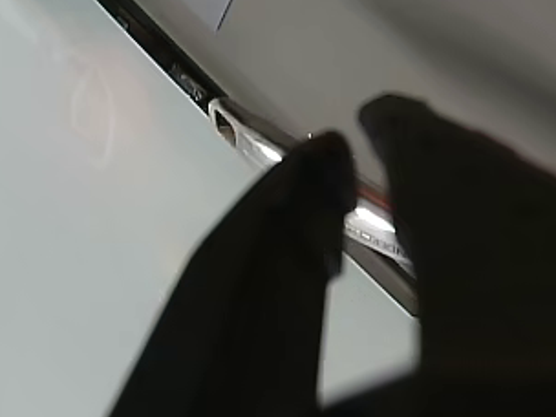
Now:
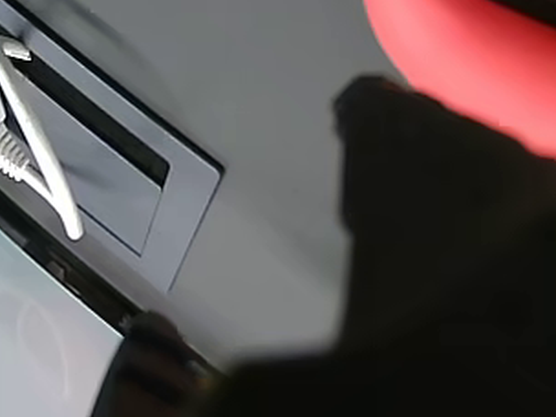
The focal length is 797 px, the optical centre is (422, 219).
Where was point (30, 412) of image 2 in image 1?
[73, 133]
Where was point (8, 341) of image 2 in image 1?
[67, 72]
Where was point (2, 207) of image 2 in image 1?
out of view
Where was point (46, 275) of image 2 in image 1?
[112, 24]
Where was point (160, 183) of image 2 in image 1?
out of view
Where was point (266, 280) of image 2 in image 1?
[300, 0]
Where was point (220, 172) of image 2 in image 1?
out of view
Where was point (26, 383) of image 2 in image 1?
[76, 108]
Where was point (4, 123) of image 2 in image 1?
out of view
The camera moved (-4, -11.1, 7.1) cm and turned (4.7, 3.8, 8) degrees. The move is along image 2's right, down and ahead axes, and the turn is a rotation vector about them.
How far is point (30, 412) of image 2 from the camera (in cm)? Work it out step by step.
In image 1: (73, 133)
Lens distortion: too large to triangulate
Estimated depth ≈ 46.1 cm
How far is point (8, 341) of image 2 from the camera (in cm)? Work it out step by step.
In image 1: (67, 72)
Lens distortion: too large to triangulate
Estimated depth ≈ 47.2 cm
